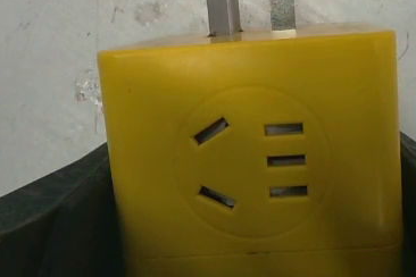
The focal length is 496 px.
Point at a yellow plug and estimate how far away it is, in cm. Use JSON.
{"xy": [253, 168], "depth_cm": 9.3}
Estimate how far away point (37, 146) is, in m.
0.17
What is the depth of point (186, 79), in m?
0.09
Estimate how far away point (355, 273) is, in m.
0.10
